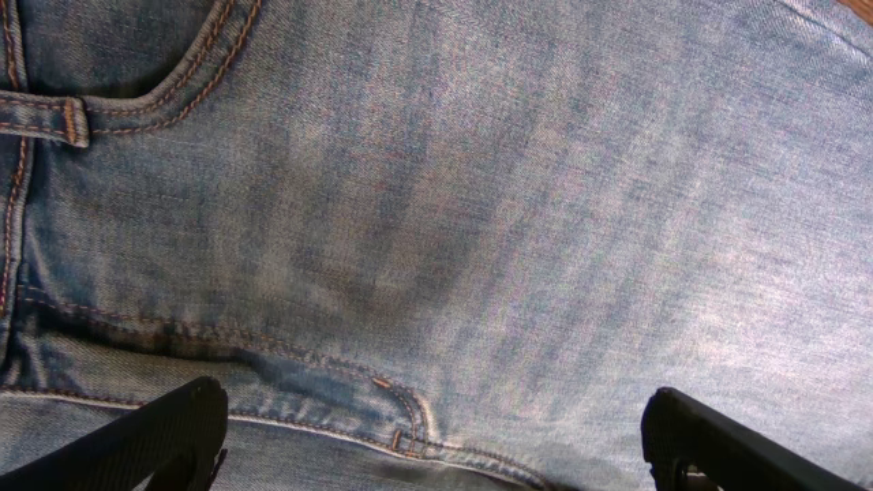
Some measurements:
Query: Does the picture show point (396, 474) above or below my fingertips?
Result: Point (396, 474) appears below the fingertips in the picture.
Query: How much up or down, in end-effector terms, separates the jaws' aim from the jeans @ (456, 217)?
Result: Around 1.0 centimetres up, I think.
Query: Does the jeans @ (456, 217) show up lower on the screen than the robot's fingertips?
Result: No.
